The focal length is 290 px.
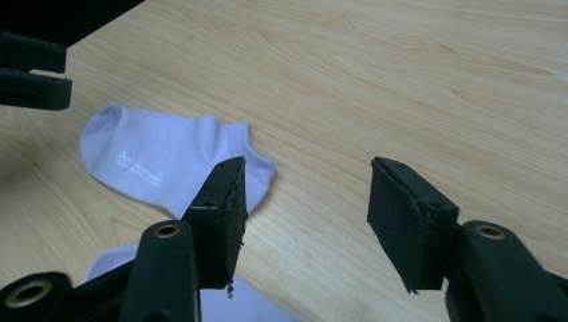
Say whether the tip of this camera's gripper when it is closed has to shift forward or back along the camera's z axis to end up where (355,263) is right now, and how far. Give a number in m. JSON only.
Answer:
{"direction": "forward", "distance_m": 0.053}

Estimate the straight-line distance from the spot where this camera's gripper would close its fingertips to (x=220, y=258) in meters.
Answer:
0.050

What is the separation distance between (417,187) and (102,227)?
213 millimetres

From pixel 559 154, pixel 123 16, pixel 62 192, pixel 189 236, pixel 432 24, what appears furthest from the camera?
pixel 123 16

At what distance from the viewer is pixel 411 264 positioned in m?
0.074

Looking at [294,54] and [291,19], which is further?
[291,19]

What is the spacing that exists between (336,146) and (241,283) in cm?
11.4

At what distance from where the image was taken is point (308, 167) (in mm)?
209

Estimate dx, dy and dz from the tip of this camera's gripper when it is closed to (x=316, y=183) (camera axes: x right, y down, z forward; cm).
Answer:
(1.4, 0.9, 8.8)

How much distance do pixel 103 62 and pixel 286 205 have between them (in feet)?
0.983

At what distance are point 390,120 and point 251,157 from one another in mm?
110

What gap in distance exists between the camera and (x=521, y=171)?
18.2 centimetres

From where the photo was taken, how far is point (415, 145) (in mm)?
205

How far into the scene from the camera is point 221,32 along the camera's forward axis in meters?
0.338

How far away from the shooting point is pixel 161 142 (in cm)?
24.3

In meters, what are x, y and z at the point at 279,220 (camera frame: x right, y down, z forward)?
(-0.003, 0.039, 0.188)

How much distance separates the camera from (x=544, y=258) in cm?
15.2

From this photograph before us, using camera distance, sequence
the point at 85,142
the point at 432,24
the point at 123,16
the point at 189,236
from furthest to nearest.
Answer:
the point at 123,16
the point at 432,24
the point at 85,142
the point at 189,236

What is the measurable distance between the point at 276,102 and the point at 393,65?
110 millimetres

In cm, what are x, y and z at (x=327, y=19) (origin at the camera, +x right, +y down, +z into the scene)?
(4.8, -15.5, 31.9)

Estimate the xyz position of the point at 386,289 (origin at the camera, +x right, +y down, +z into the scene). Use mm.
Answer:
(55, 69, 155)

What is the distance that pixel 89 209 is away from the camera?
0.713ft

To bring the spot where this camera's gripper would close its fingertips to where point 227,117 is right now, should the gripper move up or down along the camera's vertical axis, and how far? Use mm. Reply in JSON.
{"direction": "up", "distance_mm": 44}

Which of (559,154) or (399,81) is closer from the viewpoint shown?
(559,154)

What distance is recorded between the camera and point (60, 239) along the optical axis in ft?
0.676

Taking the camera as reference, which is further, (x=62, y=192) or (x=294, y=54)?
(x=294, y=54)

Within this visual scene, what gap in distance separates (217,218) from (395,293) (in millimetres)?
126
